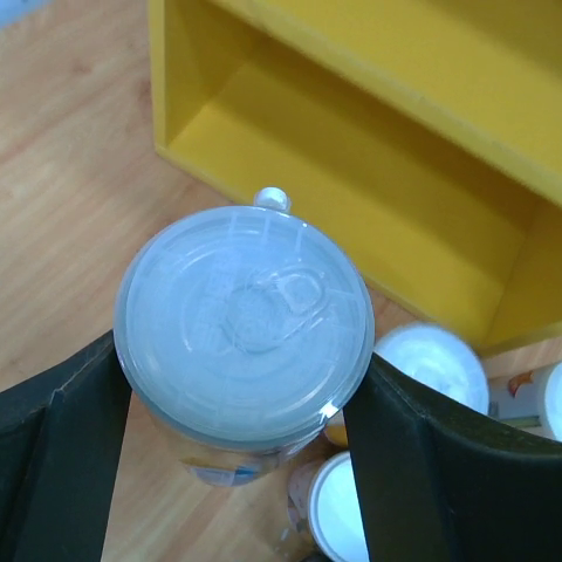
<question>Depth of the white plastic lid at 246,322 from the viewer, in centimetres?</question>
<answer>11.3 cm</answer>
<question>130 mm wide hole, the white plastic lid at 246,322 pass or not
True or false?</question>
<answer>True</answer>
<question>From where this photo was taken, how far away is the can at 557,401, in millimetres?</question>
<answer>262 mm</answer>
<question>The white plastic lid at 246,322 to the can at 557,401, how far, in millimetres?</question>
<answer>242 mm</answer>
